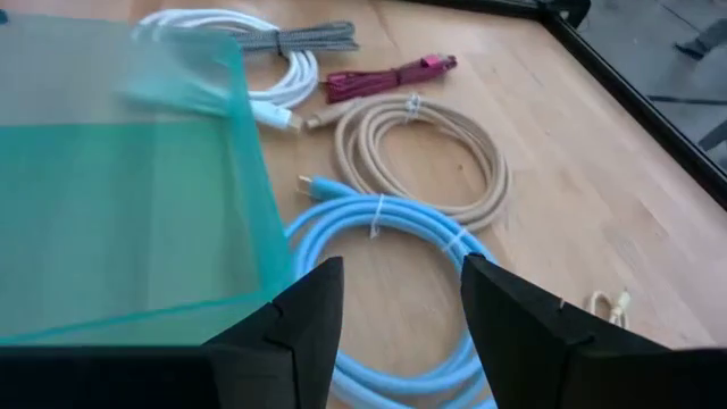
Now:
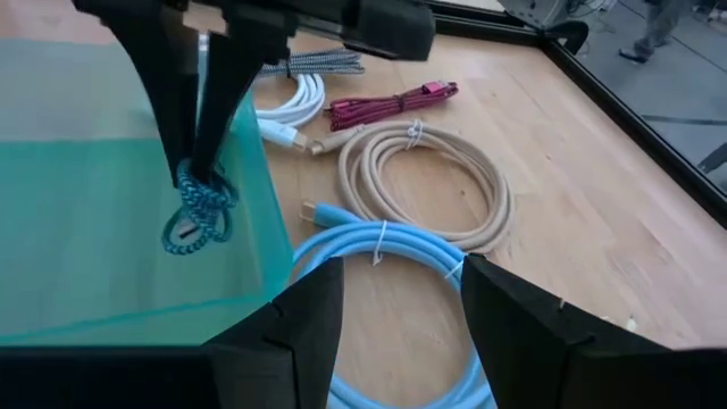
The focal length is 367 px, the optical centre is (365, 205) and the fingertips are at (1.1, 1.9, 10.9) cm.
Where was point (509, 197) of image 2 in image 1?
[507, 173]
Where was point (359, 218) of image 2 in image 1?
[356, 191]
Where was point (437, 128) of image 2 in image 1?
[436, 103]
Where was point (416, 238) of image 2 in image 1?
[413, 211]
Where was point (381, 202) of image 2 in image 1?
[378, 176]
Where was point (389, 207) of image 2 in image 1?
[386, 181]
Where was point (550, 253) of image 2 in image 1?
[546, 229]
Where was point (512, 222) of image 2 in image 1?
[509, 198]
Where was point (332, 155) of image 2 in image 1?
[328, 128]
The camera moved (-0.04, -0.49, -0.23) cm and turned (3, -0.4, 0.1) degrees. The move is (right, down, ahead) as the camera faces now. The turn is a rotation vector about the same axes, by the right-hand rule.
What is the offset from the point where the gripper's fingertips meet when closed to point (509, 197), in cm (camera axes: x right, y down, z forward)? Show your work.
Match in image 1: (507, 173)
Lens distortion: small
Without the rotation = (507, 173) rotated by (-3, 0.4, -0.1) degrees = (509, 192)
Parallax in y = 192 - 197 = -5 px, too small to triangulate
Depth ~ 31.0 cm
Right of the camera = (x - centre x) * depth / focal length = (509 - 365) * 31.0 / 367 = 12.2 cm
Down from the camera = (y - centre y) * depth / focal length = (197 - 205) * 31.0 / 367 = -0.7 cm
Offset = (right, down, depth) - fingertips = (12.2, -0.7, 31.0) - (1.1, 1.9, 10.9) = (11.1, -2.6, 20.1) cm
Between the fingers? no
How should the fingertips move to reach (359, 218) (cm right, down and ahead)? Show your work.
Match in image 1: (356, 191)
Lens distortion: small
Without the rotation = (356, 191) rotated by (-3, 0.4, -0.1) degrees = (359, 210)
Parallax in y = 210 - 218 = -8 px, too small to triangulate
Depth ~ 24.6 cm
Right of the camera = (x - centre x) * depth / focal length = (359 - 365) * 24.6 / 367 = -0.4 cm
Down from the camera = (y - centre y) * depth / focal length = (218 - 205) * 24.6 / 367 = 0.9 cm
Offset = (right, down, depth) - fingertips = (-0.4, 0.9, 24.6) - (1.1, 1.9, 10.9) = (-1.5, -1.0, 13.7) cm
Between the fingers? no
